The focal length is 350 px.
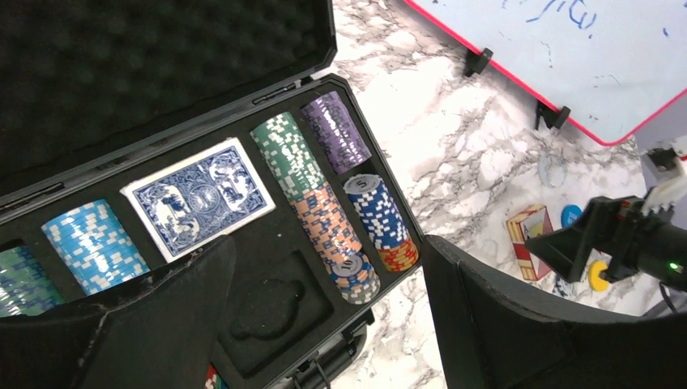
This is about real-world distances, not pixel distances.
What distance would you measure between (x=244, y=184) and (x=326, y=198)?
0.222 ft

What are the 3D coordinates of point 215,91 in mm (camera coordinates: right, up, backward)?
(-107, 87, -284)

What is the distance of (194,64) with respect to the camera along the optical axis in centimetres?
26.8

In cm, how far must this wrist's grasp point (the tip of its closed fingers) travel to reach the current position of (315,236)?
15.2

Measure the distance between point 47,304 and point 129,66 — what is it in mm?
165

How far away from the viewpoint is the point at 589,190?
0.581 metres

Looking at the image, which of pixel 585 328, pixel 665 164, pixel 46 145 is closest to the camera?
pixel 585 328

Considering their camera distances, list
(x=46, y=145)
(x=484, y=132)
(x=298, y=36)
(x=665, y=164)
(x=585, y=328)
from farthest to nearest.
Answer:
1. (x=484, y=132)
2. (x=665, y=164)
3. (x=298, y=36)
4. (x=46, y=145)
5. (x=585, y=328)

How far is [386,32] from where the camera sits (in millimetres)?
423

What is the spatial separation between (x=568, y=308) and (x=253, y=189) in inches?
9.65

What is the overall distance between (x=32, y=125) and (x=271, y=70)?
173 millimetres

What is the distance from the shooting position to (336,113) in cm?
30.9

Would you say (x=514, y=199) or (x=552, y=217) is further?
(x=552, y=217)

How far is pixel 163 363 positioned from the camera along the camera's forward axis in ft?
0.291

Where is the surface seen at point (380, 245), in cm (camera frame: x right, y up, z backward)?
(3.2, -4.5, -33.2)

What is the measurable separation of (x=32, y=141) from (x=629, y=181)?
83.1 cm

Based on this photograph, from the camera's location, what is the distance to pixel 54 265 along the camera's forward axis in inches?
9.04

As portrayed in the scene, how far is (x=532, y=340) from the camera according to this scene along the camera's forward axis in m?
0.064

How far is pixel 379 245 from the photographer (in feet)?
1.091

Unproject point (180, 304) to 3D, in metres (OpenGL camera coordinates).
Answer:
(-0.047, -0.030, -0.097)

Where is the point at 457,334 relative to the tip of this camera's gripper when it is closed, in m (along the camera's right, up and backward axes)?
(0.041, -0.022, 0.043)

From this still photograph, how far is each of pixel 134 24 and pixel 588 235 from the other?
0.445 meters

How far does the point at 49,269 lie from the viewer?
228 millimetres

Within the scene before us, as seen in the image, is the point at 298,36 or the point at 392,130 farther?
the point at 392,130

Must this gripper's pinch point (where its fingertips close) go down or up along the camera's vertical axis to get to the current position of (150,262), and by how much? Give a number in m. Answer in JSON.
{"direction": "down", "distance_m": 0.027}

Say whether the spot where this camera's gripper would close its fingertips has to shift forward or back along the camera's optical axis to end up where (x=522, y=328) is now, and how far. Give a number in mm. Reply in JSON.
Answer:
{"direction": "back", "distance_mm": 81}

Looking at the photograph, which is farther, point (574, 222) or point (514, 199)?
point (514, 199)
